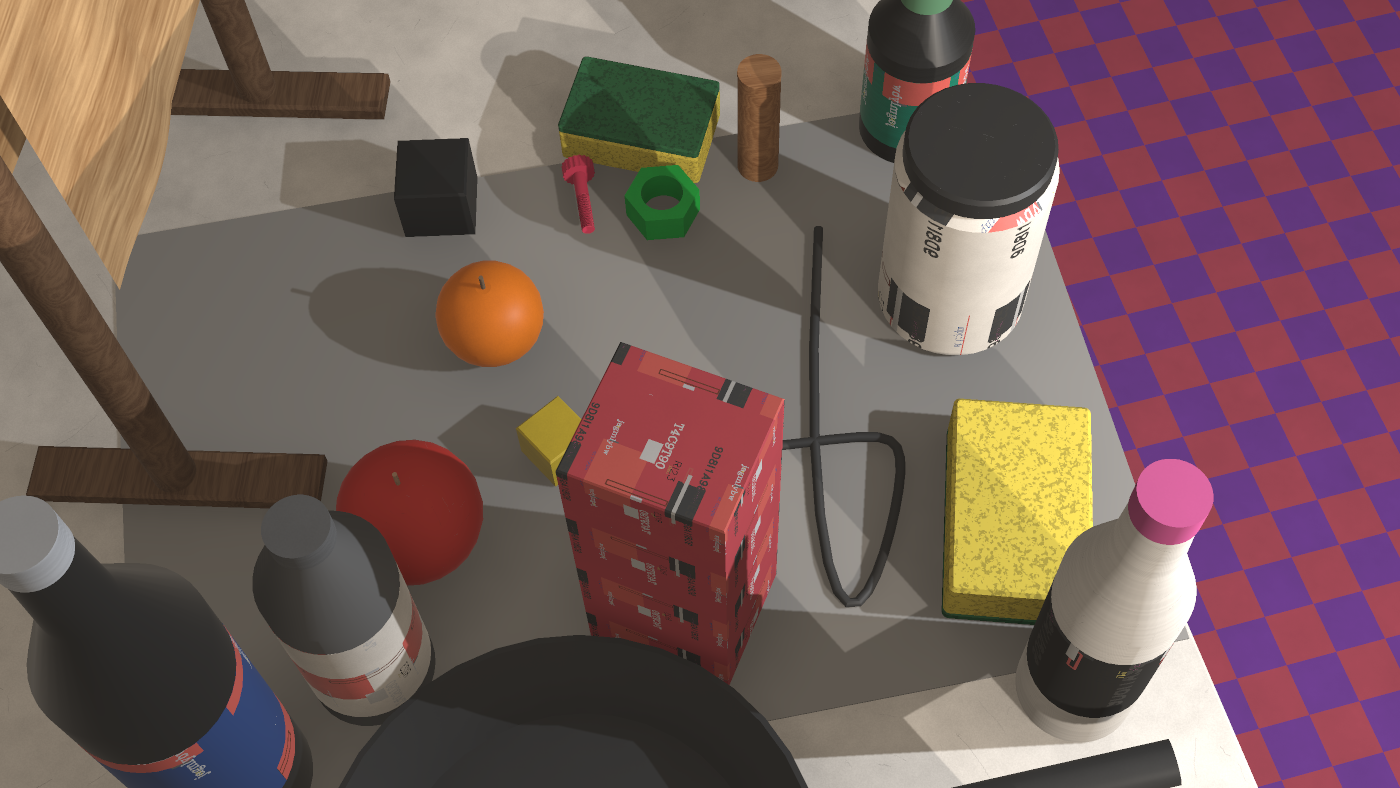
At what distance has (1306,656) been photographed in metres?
1.59

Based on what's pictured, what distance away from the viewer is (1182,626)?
2.433 ft

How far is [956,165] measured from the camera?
85.0 cm

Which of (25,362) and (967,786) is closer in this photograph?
(967,786)

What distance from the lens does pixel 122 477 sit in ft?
3.05

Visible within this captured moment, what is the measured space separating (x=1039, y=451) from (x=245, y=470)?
429 mm

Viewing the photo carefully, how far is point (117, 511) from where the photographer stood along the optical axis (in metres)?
0.93

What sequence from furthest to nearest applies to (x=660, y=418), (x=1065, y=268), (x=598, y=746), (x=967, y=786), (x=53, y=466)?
(x=1065, y=268)
(x=53, y=466)
(x=598, y=746)
(x=967, y=786)
(x=660, y=418)

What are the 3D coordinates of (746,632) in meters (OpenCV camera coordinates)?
(0.024, 0.122, 0.871)

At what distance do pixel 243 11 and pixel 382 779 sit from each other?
455mm

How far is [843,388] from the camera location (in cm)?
96.0

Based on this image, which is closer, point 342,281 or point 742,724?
point 742,724

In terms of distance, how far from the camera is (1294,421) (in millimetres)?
1707

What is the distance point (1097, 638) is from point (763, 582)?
190 millimetres

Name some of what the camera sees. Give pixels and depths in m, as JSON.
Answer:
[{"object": "cylinder", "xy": [758, 117], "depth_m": 0.974}, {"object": "bottle", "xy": [341, 610], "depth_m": 0.757}]

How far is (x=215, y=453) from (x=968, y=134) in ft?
1.45

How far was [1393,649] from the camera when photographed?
1590 mm

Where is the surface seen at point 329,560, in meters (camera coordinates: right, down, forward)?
(-0.162, 0.073, 0.745)
